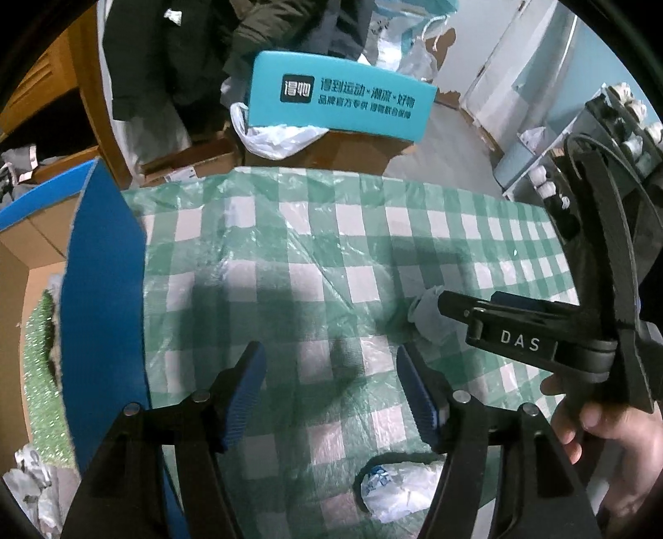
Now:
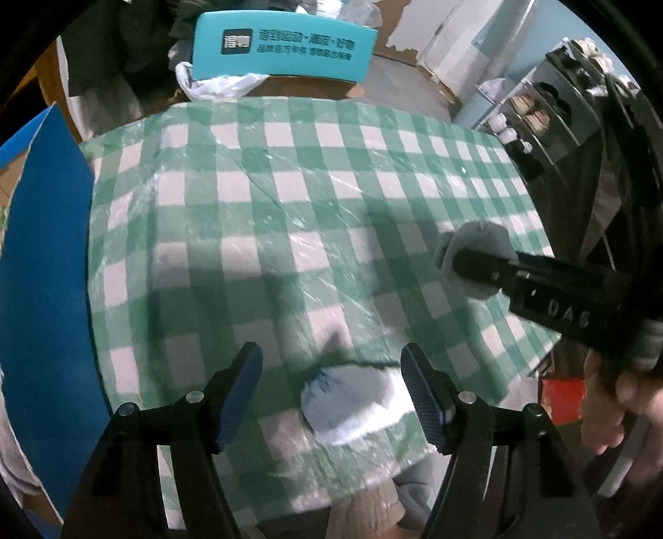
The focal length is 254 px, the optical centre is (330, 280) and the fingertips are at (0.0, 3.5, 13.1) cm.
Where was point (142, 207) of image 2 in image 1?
[209, 295]
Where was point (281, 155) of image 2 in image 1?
[354, 246]
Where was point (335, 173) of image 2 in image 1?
[403, 267]
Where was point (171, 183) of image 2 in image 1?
[241, 275]
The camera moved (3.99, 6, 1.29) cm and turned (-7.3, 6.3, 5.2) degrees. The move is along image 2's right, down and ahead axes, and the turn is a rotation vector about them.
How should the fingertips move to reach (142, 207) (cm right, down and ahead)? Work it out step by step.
Same point in image 1: (209, 295)
Lens distortion: too large to triangulate
Depth ≈ 16.3 cm
Right of the camera ≈ -15.7 cm
Down from the camera ≈ -6.0 cm
Offset = (right, down, depth) - fingertips = (-15.7, -6.0, 16.3) - (0.0, 3.5, 13.1) = (-15.7, -9.5, 3.2) cm
Is that point where the fingertips would close? no
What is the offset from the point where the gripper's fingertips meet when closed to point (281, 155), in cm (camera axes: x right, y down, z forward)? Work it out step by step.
Same point in image 1: (354, 246)
Lens distortion: too large to triangulate
Depth ≈ 23.1 cm
Right of the camera ≈ -4.9 cm
Down from the camera ≈ -12.6 cm
Offset = (right, down, depth) - fingertips = (-4.9, -12.6, 23.1) - (0.0, 3.5, 13.1) = (-4.9, -16.1, 10.0) cm
Is that point where the fingertips would close? no
